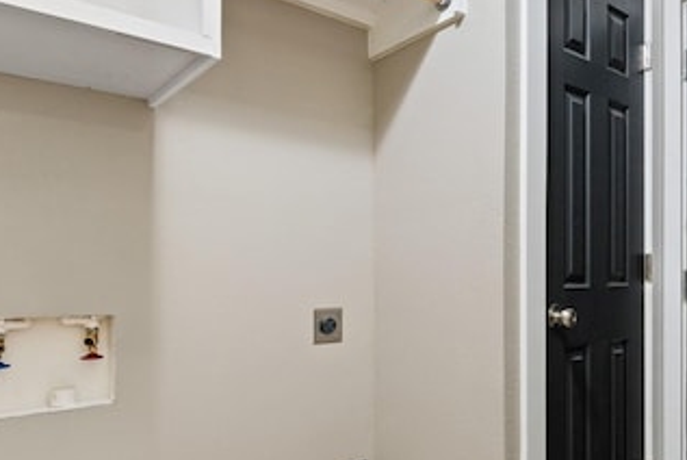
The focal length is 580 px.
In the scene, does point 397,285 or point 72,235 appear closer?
point 72,235

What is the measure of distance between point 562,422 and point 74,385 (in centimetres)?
133

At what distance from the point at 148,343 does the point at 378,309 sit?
746 millimetres

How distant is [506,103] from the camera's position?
60.3 inches

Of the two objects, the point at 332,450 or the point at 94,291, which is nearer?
the point at 94,291

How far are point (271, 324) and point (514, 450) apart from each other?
2.55 ft

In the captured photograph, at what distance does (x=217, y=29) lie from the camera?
1240 mm

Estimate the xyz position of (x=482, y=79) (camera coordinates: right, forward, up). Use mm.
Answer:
(383, 1600, 405)

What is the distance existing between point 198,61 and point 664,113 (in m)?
1.56

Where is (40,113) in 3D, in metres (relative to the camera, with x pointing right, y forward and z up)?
(-0.70, 1.41, 0.26)

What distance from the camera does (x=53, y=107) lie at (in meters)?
1.43

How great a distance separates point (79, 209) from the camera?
145 cm

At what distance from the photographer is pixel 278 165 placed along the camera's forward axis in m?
1.77

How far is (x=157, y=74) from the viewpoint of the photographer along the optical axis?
138 cm

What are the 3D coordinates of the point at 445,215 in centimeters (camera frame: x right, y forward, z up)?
(30, 169, 4)

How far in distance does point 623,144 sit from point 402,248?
795 mm

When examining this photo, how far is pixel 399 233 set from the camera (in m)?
1.85

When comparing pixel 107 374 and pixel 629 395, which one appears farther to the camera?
pixel 629 395

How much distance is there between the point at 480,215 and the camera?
1.58 metres

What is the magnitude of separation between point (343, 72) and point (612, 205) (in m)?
0.96

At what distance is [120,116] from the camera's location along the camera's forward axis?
59.8 inches
